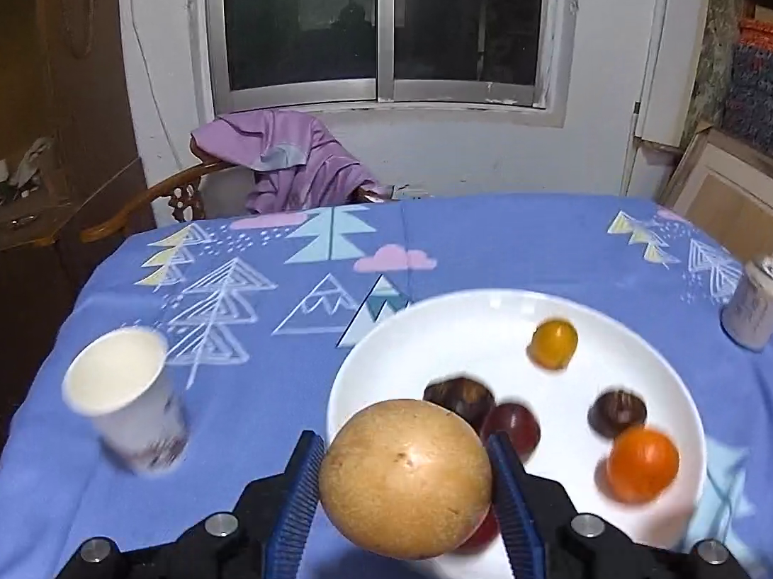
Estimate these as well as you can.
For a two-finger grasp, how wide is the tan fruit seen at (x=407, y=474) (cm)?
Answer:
4.3 cm
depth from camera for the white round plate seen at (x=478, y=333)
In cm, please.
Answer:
35.2 cm
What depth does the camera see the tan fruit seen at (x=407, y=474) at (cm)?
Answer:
9.8 cm
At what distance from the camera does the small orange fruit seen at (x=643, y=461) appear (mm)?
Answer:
217 mm
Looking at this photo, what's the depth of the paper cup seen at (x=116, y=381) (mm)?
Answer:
237 mm
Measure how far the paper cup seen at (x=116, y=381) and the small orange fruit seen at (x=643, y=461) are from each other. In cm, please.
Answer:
32.8 cm
